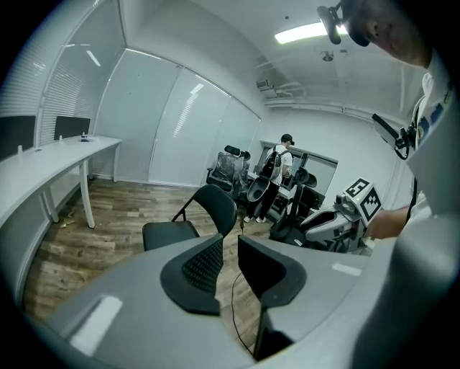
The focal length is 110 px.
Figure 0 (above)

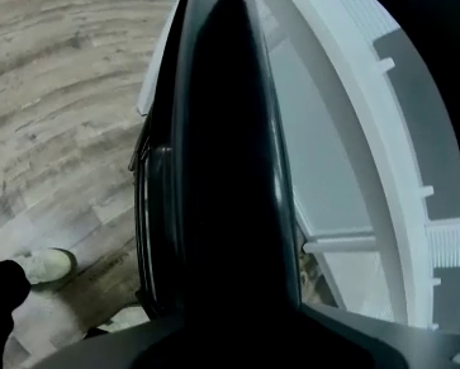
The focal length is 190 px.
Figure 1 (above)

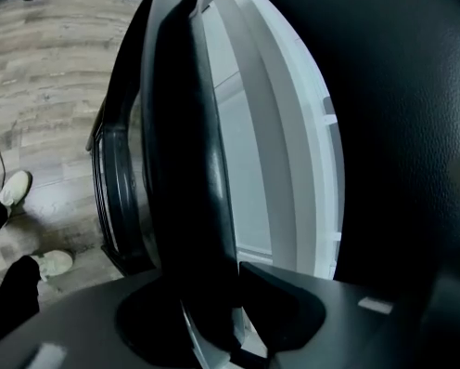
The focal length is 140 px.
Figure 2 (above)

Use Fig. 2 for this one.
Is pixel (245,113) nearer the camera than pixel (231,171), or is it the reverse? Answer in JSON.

{"estimate": "pixel (245,113)"}

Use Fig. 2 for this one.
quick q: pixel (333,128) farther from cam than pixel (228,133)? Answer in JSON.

{"estimate": false}

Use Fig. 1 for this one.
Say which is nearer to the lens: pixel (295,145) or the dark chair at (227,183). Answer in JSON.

{"estimate": "dark chair at (227,183)"}

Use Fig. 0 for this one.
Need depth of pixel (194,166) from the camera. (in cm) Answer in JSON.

{"estimate_cm": 229}

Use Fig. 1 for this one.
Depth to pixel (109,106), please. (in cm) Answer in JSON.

{"estimate_cm": 75}

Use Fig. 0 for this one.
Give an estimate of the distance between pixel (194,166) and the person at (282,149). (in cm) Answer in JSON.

{"estimate_cm": 178}

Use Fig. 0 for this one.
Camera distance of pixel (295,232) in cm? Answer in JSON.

{"estimate_cm": 103}

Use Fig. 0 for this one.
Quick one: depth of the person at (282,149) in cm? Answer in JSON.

{"estimate_cm": 170}

